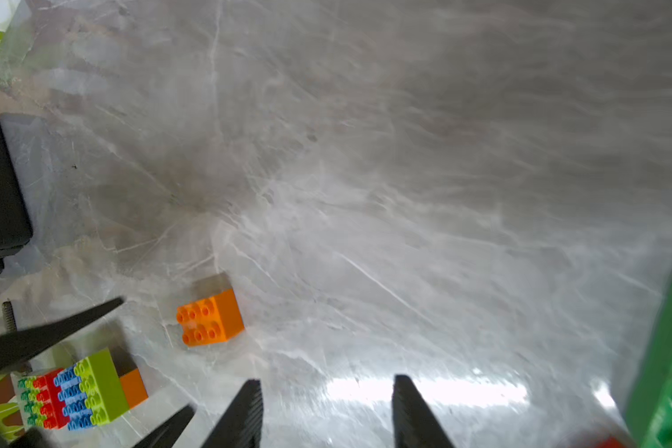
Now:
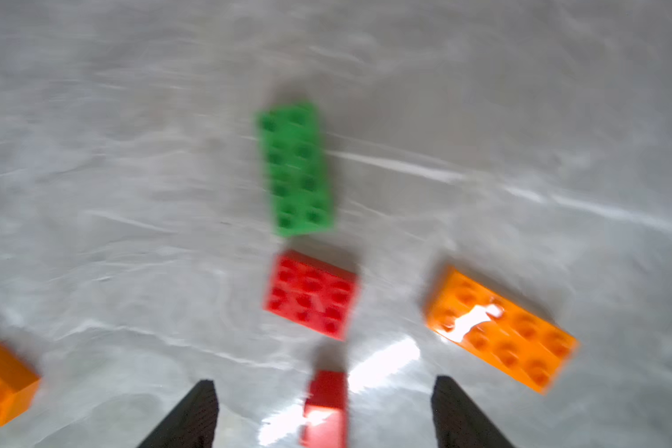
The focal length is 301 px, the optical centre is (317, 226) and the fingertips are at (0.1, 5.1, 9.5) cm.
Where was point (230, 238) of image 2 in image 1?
[517, 374]
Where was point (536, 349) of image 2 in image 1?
out of view
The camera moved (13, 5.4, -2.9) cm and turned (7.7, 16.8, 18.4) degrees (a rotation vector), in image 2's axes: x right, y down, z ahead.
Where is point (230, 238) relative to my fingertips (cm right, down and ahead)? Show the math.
Match in image 1: (517, 374)
Lens distortion: small
Without the rotation = (517, 374) rotated by (-7.7, -16.8, -18.4) degrees = (453, 347)
Disparity in x = 453 − 230 = 223 px
Pixels from centre = 453 − 317 = 136 px
Depth = (focal length × move right − pixels from centre × move ahead) ÷ disparity = (301 × 13 − 136 × (-2.9)) ÷ 223 = (3913 − (-394.4)) ÷ 223 = 4307.4 ÷ 223 = 19.3 cm
Right of the camera = (x − centre x) × depth ÷ focal length = (230 − 317) × 19.3 ÷ 301 = -5.6 cm
Down from the camera = (y − centre y) × depth ÷ focal length = (238 − 226) × 19.3 ÷ 301 = 0.8 cm
From the fingertips = (right, down, depth) − fingertips = (-5.6, 0.8, 19.3) − (0.1, 5.1, 9.5) = (-5.7, -4.3, 9.8) cm
If I closed now, would that point be between the fingertips? no
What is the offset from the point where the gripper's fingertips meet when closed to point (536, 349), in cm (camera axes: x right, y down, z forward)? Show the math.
Match in image 1: out of view, so can't triangulate
Depth ≈ 14.9 cm
Right of the camera ≈ 10.9 cm
Down from the camera ≈ 5.7 cm
From the fingertips = (right, down, depth) − fingertips = (10.9, 5.7, 14.9) − (0.1, 5.1, 9.5) = (10.8, 0.6, 5.4) cm
If I closed now, would that point be between the fingertips? no
